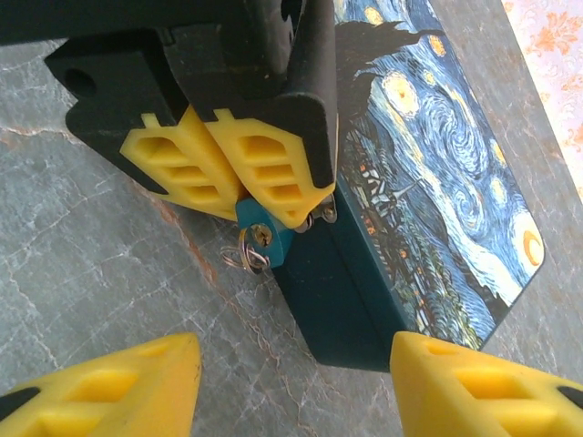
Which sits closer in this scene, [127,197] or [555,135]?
[127,197]

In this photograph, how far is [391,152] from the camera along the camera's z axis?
147mm

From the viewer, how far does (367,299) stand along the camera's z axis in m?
0.134

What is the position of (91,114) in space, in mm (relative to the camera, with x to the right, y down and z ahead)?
(-42, -21, 73)

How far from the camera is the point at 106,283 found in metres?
0.144

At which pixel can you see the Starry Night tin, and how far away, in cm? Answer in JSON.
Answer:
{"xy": [428, 164], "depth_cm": 15.9}

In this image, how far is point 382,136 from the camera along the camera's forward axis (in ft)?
0.479

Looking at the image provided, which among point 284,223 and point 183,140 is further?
point 284,223

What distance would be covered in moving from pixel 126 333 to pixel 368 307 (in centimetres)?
9.8

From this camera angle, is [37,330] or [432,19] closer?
[37,330]

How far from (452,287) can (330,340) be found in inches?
2.39

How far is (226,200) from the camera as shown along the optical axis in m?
0.108

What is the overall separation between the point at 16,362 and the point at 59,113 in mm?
99

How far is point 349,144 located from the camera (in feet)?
0.440

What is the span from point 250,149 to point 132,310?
10.2 centimetres

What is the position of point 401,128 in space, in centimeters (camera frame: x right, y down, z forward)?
(4.6, -3.8, 15.4)

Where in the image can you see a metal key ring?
(241,258)

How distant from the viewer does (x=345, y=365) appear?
167 mm

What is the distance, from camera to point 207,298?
16.5 cm

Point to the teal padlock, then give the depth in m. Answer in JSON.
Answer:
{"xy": [265, 238], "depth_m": 0.116}
